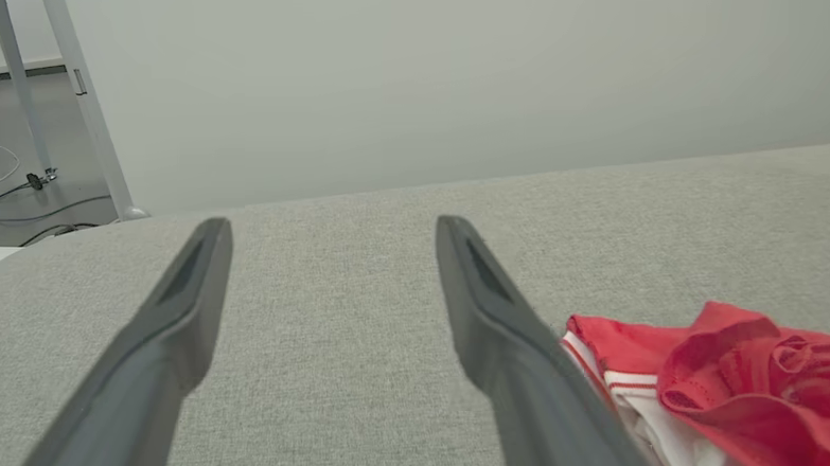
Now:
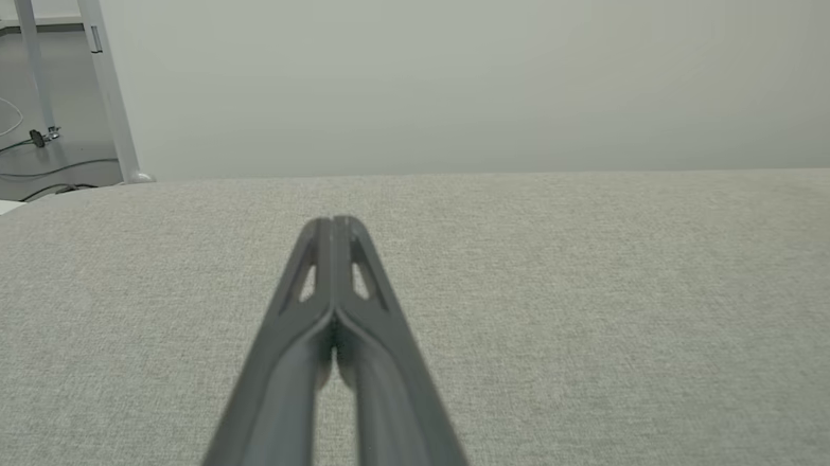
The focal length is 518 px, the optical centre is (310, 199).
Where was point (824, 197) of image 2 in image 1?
[806, 176]
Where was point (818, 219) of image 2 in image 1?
[801, 199]
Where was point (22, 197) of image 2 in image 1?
[22, 241]
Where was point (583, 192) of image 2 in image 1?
[565, 192]
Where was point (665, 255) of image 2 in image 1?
[647, 250]
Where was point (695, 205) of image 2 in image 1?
[677, 196]
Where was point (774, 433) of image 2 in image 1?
hidden
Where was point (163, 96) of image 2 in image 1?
[150, 132]
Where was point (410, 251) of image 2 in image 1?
[395, 267]
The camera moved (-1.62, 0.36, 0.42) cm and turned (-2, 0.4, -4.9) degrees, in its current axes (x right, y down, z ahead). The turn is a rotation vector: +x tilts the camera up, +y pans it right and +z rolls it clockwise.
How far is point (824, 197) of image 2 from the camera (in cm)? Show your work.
Match in image 1: (806, 176)
Lens distortion: too large to triangulate
Depth ≈ 39.8 cm
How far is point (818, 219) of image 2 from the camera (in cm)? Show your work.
Match in image 1: (801, 199)
Lens distortion: too large to triangulate
Depth ≈ 36.6 cm
